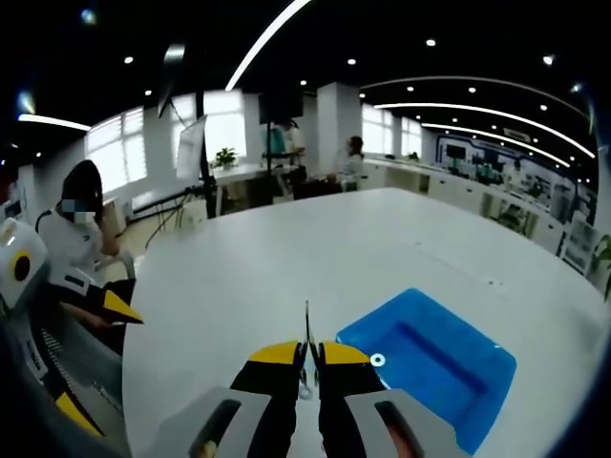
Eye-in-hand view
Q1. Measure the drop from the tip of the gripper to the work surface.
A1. 0.084 meters

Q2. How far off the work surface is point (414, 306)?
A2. 0.035 meters

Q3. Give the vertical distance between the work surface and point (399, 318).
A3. 0.016 meters

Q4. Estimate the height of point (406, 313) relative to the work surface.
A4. 0.023 meters

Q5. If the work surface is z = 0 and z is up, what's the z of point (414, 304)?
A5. 0.038 meters

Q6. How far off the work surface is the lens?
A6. 0.197 meters

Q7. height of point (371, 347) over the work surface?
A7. 0.000 meters

